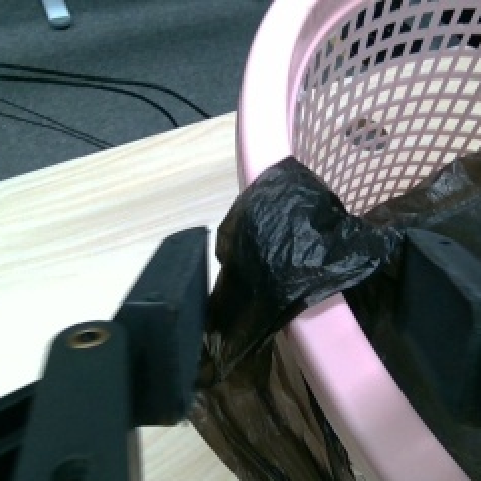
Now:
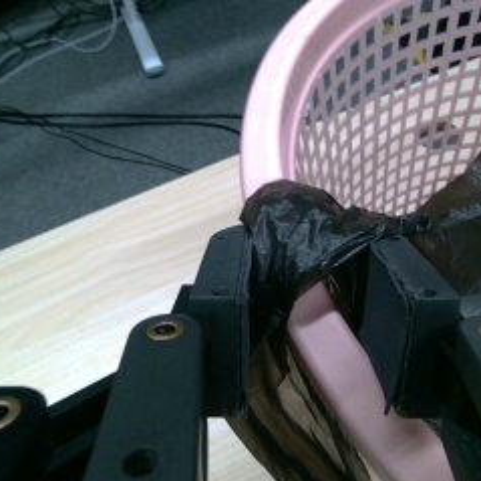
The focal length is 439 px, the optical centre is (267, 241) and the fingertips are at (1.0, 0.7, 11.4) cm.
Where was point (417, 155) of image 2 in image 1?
[351, 153]
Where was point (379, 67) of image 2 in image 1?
[360, 55]
